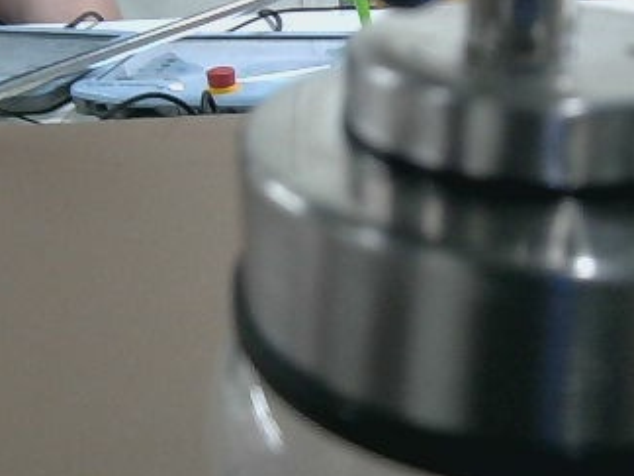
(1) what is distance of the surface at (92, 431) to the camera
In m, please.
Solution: 0.354 m
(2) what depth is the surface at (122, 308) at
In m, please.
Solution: 0.429 m
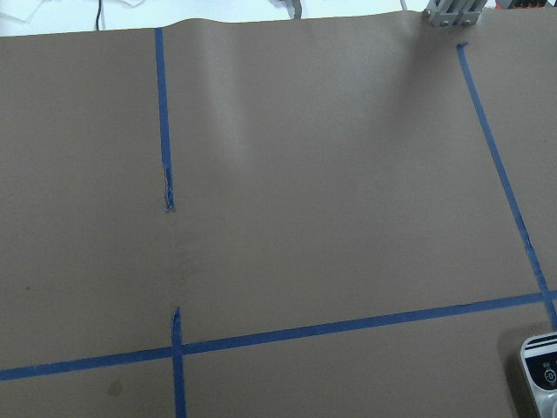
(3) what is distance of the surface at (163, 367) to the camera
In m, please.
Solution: 0.394 m
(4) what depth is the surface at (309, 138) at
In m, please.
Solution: 0.490 m
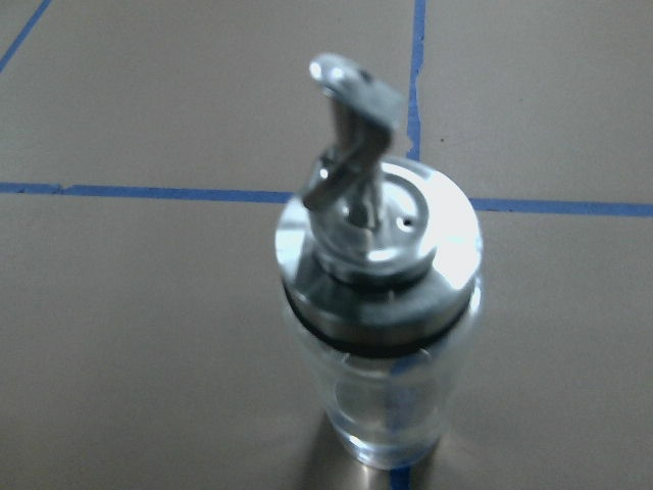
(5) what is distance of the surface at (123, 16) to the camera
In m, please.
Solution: 0.480 m
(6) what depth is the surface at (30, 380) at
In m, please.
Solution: 0.283 m
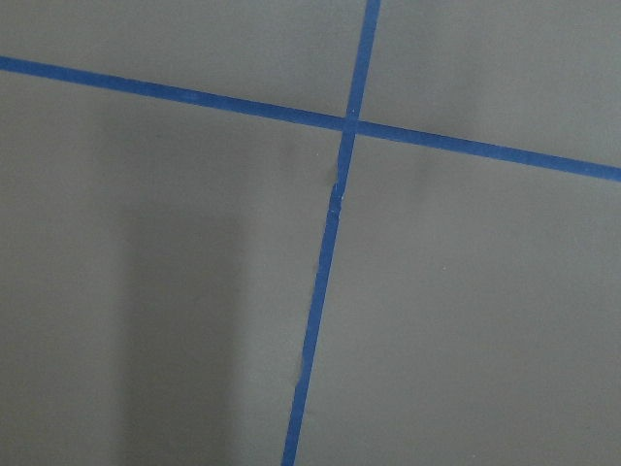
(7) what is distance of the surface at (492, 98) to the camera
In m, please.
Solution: 0.336 m
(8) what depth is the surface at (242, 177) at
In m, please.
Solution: 0.340 m
